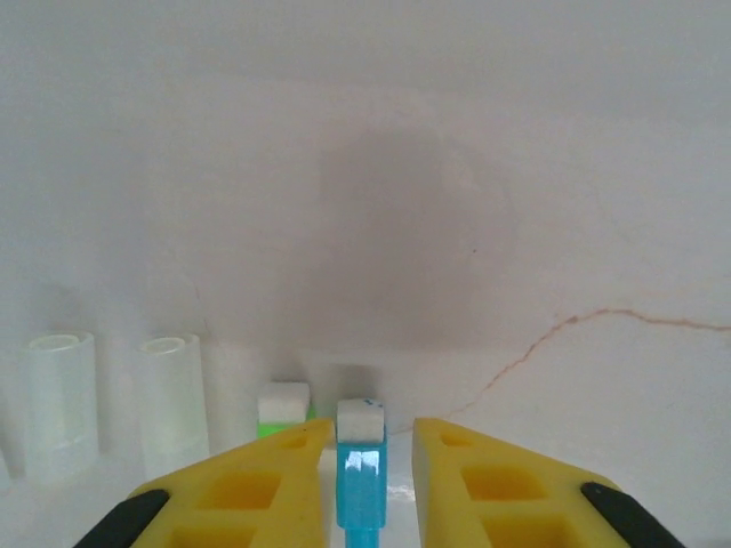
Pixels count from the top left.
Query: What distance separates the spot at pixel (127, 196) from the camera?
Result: 4.2 inches from the camera.
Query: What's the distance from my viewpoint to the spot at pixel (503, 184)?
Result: 4.0 inches.
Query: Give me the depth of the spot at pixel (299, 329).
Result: Estimated at 4.4 inches.
